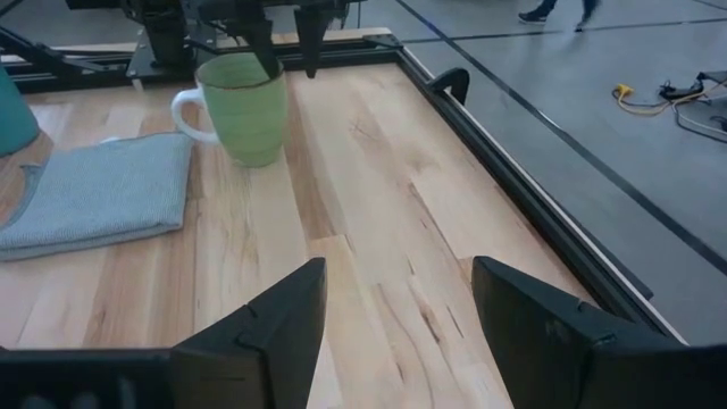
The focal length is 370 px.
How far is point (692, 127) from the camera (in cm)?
226.5
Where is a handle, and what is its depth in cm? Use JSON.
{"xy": [190, 96], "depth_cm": 37.2}
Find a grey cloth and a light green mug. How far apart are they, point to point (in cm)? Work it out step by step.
Grey cloth: pixel (105, 198), depth ≈ 35.4 cm
Light green mug: pixel (241, 96), depth ≈ 35.2 cm
Offset in the image plane ≈ 16.5 cm
Depth offset = 35.4 − 35.2 = 0.2 cm
Total distance = √(offset in the image plane² + depth offset²) = √(16.5² + 0.2²) = 16.5 cm
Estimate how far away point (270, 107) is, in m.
0.377
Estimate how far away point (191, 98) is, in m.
0.372
